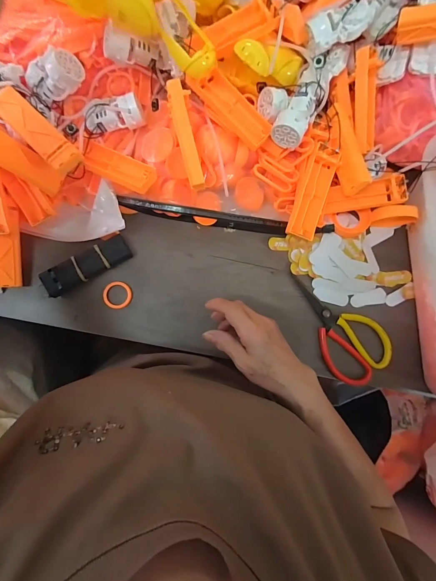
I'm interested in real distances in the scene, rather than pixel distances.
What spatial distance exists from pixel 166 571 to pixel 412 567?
0.20 metres

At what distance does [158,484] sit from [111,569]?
4.9 cm

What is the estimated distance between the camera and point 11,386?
35.9 cm

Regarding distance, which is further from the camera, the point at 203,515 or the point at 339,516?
the point at 339,516

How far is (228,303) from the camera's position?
1.057ft

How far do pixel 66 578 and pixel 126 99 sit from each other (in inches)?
15.81

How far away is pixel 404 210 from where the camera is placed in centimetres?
38.0

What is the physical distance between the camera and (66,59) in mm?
326

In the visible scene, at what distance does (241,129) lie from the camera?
0.34 metres

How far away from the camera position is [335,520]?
0.687 ft

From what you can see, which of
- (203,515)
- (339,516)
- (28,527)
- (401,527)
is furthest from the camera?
(401,527)

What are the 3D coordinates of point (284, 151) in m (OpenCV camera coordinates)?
(0.080, -0.168, 0.352)

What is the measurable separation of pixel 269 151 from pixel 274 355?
0.811ft

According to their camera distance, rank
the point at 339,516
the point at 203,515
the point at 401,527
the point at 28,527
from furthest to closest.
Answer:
the point at 401,527 → the point at 339,516 → the point at 203,515 → the point at 28,527

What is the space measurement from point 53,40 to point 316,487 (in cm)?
51.2

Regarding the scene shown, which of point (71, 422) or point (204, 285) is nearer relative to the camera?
point (71, 422)

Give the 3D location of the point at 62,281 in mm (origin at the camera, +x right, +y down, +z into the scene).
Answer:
(-191, -11, 358)

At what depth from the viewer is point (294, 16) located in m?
0.33

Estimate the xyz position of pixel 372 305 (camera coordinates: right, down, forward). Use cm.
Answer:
(21.8, 2.2, 41.4)

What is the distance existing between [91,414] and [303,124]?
1.134 feet

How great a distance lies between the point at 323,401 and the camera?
0.33 meters

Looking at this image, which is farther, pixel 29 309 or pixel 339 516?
pixel 29 309

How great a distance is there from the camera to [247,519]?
0.600 ft
